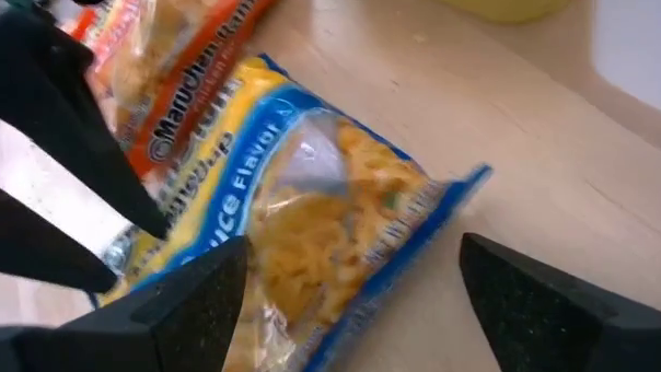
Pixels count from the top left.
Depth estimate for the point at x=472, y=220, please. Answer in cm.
around 11.5 cm
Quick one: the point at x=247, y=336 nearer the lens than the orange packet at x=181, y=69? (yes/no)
yes
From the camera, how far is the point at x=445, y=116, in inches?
around 5.1 in
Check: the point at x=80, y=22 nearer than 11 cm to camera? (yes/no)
no
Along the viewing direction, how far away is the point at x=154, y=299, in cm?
around 6.3 cm
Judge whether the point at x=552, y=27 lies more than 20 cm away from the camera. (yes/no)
no
